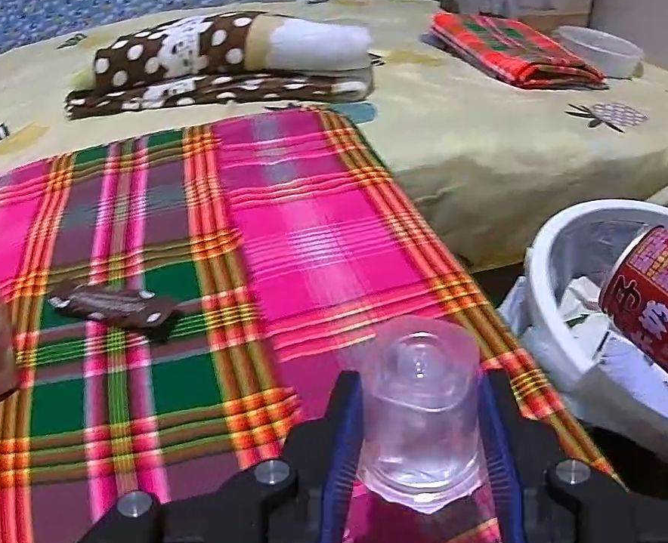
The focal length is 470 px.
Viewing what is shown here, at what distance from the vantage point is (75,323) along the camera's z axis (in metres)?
0.250

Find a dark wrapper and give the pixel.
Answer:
[117,306]

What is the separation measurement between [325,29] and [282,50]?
71mm

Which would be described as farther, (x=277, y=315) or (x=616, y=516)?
(x=277, y=315)

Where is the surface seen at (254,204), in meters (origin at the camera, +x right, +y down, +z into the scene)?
(-0.058, -0.048, 0.332)

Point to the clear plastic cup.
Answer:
(418, 408)

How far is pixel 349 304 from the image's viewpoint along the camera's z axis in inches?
10.25

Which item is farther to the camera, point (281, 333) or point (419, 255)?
point (419, 255)

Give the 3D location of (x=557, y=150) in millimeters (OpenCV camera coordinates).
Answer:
(308, -171, 584)

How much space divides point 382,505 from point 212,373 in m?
0.105

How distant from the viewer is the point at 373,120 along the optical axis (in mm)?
618

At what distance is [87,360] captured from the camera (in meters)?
0.231

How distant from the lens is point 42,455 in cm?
18.6

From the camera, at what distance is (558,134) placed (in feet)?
2.004

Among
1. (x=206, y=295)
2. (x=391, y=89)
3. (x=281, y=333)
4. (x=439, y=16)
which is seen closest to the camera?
(x=281, y=333)

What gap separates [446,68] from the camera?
31.69 inches

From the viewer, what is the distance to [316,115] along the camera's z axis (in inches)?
17.23

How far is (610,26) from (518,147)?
3.006 ft

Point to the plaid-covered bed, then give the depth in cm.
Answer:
[291,226], 31.4 cm

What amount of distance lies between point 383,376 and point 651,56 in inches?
52.77
